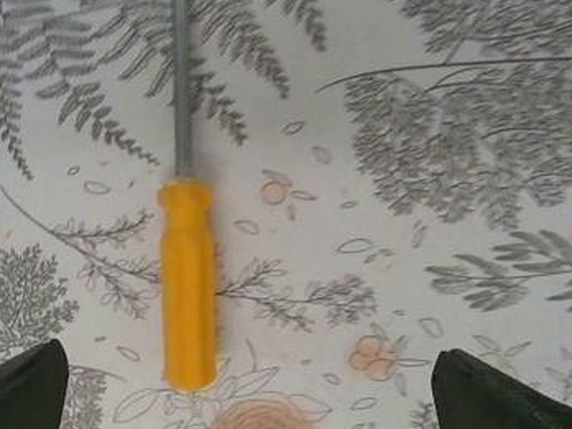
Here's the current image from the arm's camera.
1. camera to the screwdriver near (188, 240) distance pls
20.1 centimeters.
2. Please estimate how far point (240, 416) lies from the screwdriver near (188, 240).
The distance is about 7.1 centimeters.
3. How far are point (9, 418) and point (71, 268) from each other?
roughly 11.2 centimeters
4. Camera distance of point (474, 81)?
Roughly 20.4 centimeters.
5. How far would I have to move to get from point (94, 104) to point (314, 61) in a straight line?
About 7.1 centimeters apart.
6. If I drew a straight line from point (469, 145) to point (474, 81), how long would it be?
Somewhere around 1.9 centimeters.
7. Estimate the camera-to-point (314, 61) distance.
About 20.4 centimeters.
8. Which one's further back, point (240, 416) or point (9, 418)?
Point (240, 416) lies farther out.
